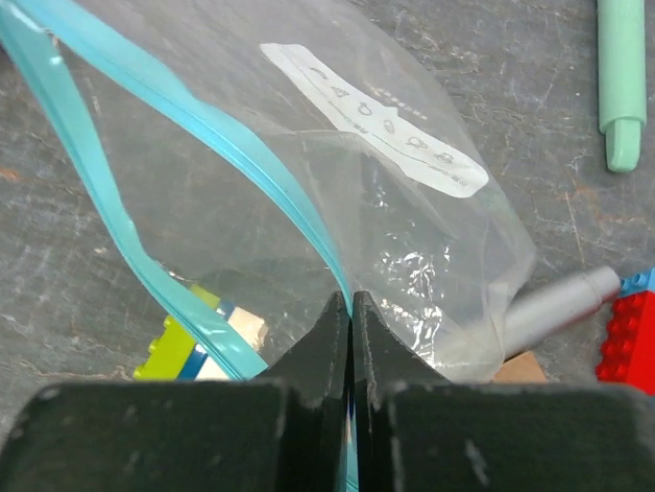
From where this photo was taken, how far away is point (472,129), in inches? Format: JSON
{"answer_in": 13.6}
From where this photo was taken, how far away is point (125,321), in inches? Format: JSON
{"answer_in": 11.6}
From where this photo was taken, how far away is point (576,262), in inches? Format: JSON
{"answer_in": 12.3}
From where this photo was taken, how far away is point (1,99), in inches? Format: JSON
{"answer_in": 13.4}
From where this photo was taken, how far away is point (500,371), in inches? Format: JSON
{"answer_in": 10.3}
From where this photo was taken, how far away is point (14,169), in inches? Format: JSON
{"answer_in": 12.7}
